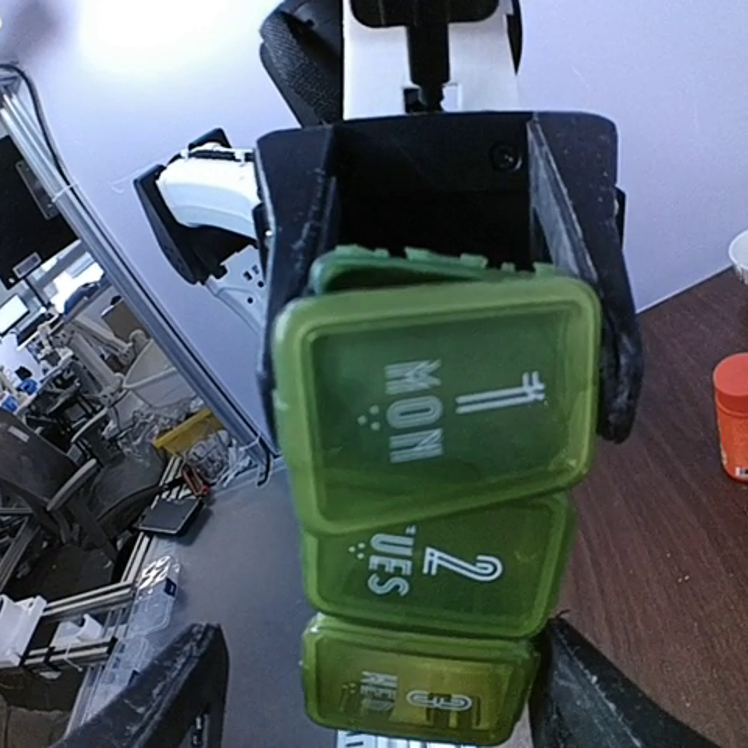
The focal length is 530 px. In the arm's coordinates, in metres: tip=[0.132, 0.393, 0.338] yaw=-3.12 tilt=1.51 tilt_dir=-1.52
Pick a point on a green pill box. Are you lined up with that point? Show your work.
Green pill box: pixel (430, 515)
Going straight down, the gripper lands at: (376, 653)
Offset right in the image ≈ 0.028 m
Offset up in the image ≈ -0.010 m (measured parallel to the ground, though from here the point appears above the landing spot)
Image right, in the arm's axes = (cos(yaw), sin(yaw)) = (cos(-3.12), sin(-3.12)) = (-1.000, -0.022)
Image up, in the arm's axes = (-sin(yaw), cos(yaw)) = (0.022, -1.000)
Move = offset right × image right + offset up × image up = 0.028 × (-1.000, -0.022) + (-0.010) × (0.022, -1.000) = (-0.028, 0.009) m
Goal = tip + move = (0.132, 0.393) + (-0.028, 0.009) = (0.104, 0.402) m
Length of the move = √((-0.028)² + 0.009²) = 0.029 m
Lined up (within 0.02 m)? 0.029 ≥ 0.02, so no
